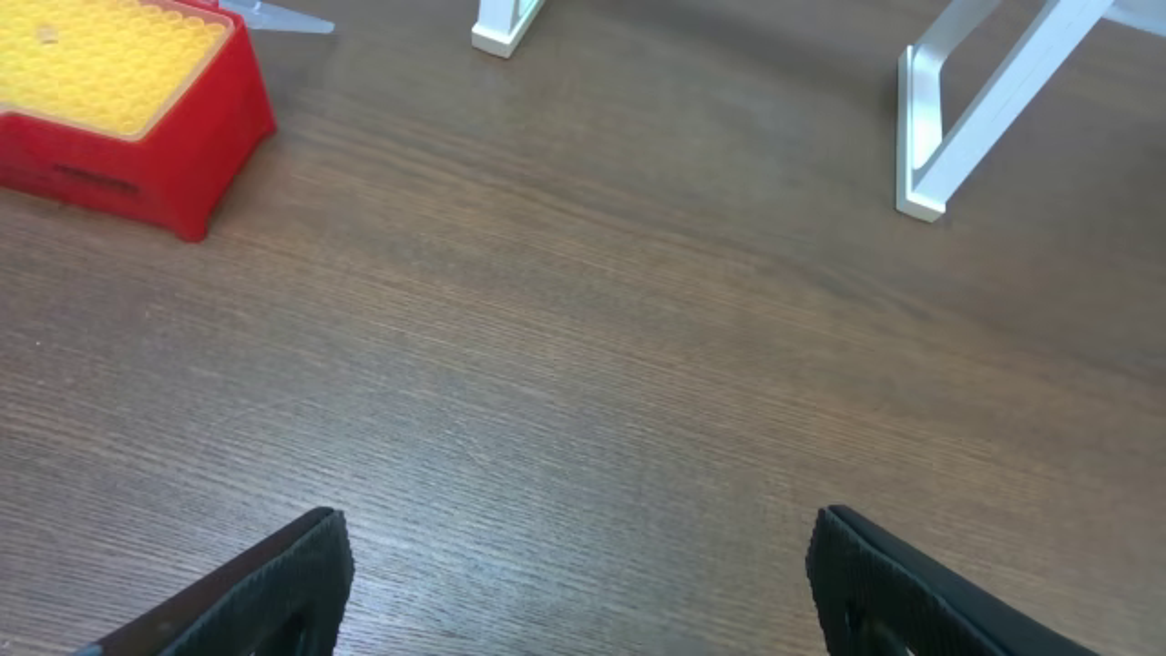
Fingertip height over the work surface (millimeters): 145
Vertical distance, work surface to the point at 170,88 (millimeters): 58
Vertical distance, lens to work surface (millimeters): 246
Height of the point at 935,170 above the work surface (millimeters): 29
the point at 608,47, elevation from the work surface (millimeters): 0
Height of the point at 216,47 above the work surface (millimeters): 59
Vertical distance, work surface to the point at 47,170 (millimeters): 24
